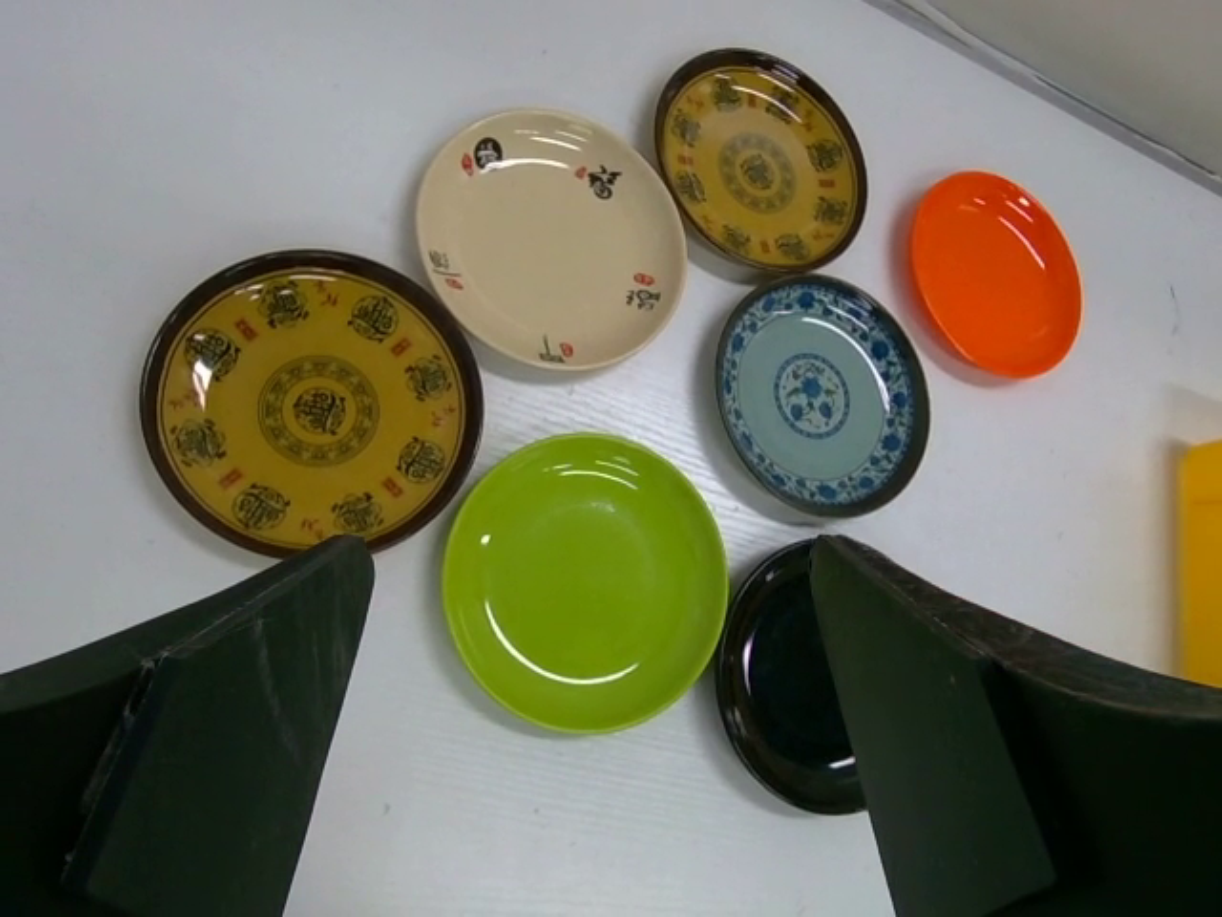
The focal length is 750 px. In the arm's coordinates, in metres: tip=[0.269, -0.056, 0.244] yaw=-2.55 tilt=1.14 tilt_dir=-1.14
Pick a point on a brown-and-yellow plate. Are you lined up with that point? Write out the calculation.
Brown-and-yellow plate: pixel (312, 396)
Spot straight below the gripper: (448, 602)
Gap right in the picture: about -0.068 m
Gap up in the picture: about 0.099 m
Picture right, in the arm's axes = (cos(yaw), sin(yaw)) = (cos(-2.55), sin(-2.55)) = (-0.830, -0.558)
Picture up, in the arm's axes = (-sin(yaw), cos(yaw)) = (0.558, -0.830)
Move = gap right * picture right + gap up * picture up = -0.068 * (-0.830, -0.558) + 0.099 * (0.558, -0.830) = (0.112, -0.044) m
Goal = tip + move = (0.269, -0.056) + (0.112, -0.044) = (0.381, -0.100) m
Length of the move = sqrt(0.112^2 + (-0.044)^2) = 0.120 m
Lined up (within 0.02 m)? 0.120 >= 0.02, so no
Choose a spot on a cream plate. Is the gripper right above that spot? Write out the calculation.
Cream plate: pixel (554, 247)
Spot straight below the gripper: (448, 602)
Gap right in the picture: about 0.051 m
Gap up in the picture: about 0.196 m
Picture right, in the arm's axes = (cos(yaw), sin(yaw)) = (cos(-2.55), sin(-2.55)) = (-0.830, -0.558)
Picture up, in the arm's axes = (-sin(yaw), cos(yaw)) = (0.558, -0.830)
Move = gap right * picture right + gap up * picture up = 0.051 * (-0.830, -0.558) + 0.196 * (0.558, -0.830) = (0.067, -0.191) m
Goal = tip + move = (0.269, -0.056) + (0.067, -0.191) = (0.336, -0.247) m
Length of the move = sqrt(0.067^2 + (-0.191)^2) = 0.202 m
Lined up (within 0.02 m)? 0.202 >= 0.02, so no
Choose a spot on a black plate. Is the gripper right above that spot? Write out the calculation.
Black plate: pixel (778, 702)
Spot straight below the gripper: (448, 602)
Gap right in the picture: about 0.180 m
Gap up in the picture: about -0.053 m
Picture right, in the arm's axes = (cos(yaw), sin(yaw)) = (cos(-2.55), sin(-2.55)) = (-0.830, -0.558)
Picture up, in the arm's axes = (-sin(yaw), cos(yaw)) = (0.558, -0.830)
Move = gap right * picture right + gap up * picture up = 0.180 * (-0.830, -0.558) + (-0.053) * (0.558, -0.830) = (-0.179, -0.056) m
Goal = tip + move = (0.269, -0.056) + (-0.179, -0.056) = (0.090, -0.112) m
Length of the move = sqrt((-0.179)^2 + (-0.056)^2) = 0.188 m
Lined up (within 0.02 m)? 0.188 >= 0.02, so no
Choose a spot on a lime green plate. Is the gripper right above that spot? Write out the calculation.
Lime green plate: pixel (583, 581)
Spot straight below the gripper: (448, 602)
Gap right in the picture: about 0.070 m
Gap up in the picture: about 0.012 m
Picture right, in the arm's axes = (cos(yaw), sin(yaw)) = (cos(-2.55), sin(-2.55)) = (-0.830, -0.558)
Picture up, in the arm's axes = (-sin(yaw), cos(yaw)) = (0.558, -0.830)
Move = gap right * picture right + gap up * picture up = 0.070 * (-0.830, -0.558) + 0.012 * (0.558, -0.830) = (-0.051, -0.049) m
Goal = tip + move = (0.269, -0.056) + (-0.051, -0.049) = (0.218, -0.105) m
Length of the move = sqrt((-0.051)^2 + (-0.049)^2) = 0.071 m
Lined up (within 0.02 m)? 0.071 >= 0.02, so no
